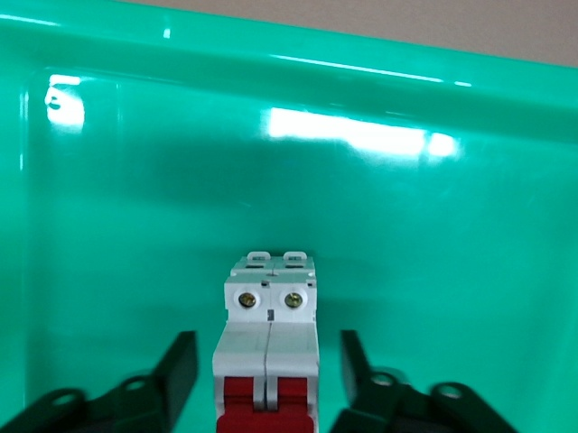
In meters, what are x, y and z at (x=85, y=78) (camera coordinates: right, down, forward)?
(-0.096, -0.065, 0.161)

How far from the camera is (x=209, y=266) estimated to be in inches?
7.00

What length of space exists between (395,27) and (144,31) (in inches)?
4.16

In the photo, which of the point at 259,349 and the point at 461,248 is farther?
the point at 461,248

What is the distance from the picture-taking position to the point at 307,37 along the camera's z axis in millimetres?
127

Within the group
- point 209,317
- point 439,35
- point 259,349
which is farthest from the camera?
point 209,317

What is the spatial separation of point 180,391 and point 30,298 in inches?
4.35

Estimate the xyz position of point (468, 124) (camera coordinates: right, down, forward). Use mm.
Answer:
(80, -43, 157)

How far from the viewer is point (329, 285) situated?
0.178 metres

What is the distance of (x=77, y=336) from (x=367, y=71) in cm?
19.5

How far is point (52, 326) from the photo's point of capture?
0.186 meters

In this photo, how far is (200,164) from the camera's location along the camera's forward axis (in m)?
0.168

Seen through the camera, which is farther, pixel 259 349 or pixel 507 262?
pixel 507 262

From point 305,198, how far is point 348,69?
6.2 cm

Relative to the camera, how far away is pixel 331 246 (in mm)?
174

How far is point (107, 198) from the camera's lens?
172 mm

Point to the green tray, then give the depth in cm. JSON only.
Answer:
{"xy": [135, 225], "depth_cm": 17.5}

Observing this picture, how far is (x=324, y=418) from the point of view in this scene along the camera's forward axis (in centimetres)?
19.2

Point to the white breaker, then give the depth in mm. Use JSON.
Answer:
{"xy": [268, 312], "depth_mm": 137}
